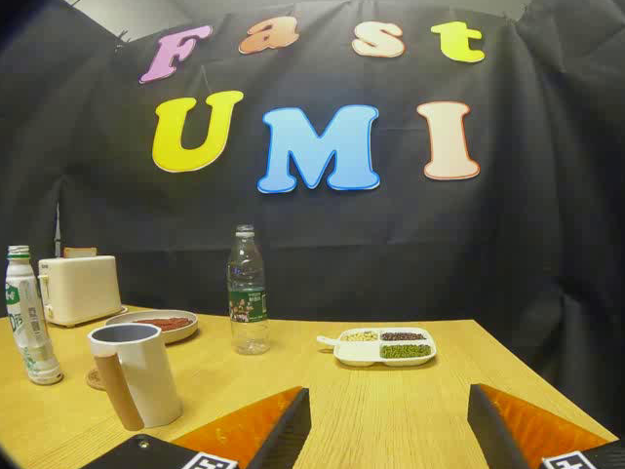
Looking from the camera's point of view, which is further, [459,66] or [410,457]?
[459,66]

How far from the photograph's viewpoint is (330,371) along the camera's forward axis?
415mm

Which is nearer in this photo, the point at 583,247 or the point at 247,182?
the point at 583,247

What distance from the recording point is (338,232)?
836mm

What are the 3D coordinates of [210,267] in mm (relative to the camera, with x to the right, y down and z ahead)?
(-297, 99, 881)

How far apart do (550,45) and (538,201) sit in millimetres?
617

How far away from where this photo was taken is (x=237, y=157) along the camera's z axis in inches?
35.32

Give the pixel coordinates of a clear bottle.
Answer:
(247, 292)

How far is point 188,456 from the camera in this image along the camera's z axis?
71mm

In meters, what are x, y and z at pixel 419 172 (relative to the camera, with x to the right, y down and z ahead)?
(0.281, -0.199, 0.816)

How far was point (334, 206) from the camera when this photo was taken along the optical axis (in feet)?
2.767

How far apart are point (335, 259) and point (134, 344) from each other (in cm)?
63.0

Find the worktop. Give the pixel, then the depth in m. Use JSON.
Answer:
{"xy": [388, 449], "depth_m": 0.207}

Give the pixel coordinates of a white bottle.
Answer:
(28,315)

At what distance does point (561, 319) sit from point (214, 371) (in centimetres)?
89.1

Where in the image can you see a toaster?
(79, 289)

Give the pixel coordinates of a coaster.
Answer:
[96,380]

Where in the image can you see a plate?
(159,323)

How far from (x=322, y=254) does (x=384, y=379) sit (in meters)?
0.496

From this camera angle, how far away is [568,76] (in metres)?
0.578

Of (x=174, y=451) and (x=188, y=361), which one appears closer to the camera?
(x=174, y=451)

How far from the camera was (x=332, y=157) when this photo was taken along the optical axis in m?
0.859

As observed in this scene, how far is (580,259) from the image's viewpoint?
60.7 cm
